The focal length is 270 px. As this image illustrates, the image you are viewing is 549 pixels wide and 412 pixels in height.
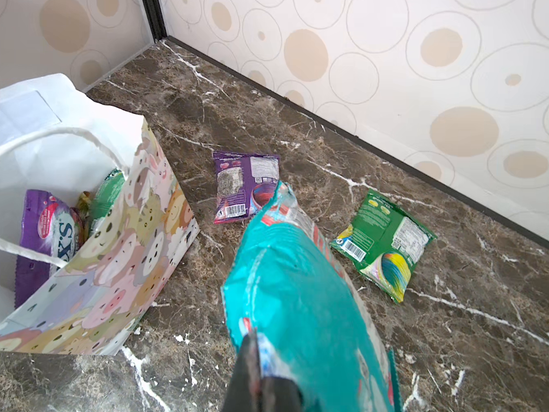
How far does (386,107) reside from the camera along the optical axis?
560 millimetres

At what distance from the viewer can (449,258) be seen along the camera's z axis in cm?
51.2

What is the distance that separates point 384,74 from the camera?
0.516 metres

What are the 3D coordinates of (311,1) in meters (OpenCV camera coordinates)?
(0.067, -0.352, 0.489)

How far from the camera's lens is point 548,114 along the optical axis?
42.8 cm

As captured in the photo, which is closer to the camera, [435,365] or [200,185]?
[435,365]

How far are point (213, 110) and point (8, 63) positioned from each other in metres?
0.401

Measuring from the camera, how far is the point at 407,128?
57.0cm

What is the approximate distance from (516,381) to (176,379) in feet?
1.630

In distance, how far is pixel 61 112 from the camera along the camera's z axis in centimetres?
28.2

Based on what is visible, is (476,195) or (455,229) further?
(476,195)

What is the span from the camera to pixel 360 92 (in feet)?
1.862

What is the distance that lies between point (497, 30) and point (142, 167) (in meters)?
0.497

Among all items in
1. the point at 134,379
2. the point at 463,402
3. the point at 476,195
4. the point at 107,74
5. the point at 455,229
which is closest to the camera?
the point at 134,379

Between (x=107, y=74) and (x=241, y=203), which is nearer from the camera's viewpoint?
(x=241, y=203)

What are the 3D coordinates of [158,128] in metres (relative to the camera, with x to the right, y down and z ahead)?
(-0.252, -0.157, 0.574)

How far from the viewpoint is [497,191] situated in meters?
0.561

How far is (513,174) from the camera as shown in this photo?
522mm

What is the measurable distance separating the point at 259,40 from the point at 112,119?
45.4 cm

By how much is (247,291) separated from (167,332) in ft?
1.254

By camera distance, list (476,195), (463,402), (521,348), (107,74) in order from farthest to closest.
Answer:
(107,74)
(476,195)
(521,348)
(463,402)

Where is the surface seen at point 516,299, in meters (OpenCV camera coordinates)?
(0.404, 0.146, 0.491)

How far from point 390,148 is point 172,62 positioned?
56.4 cm
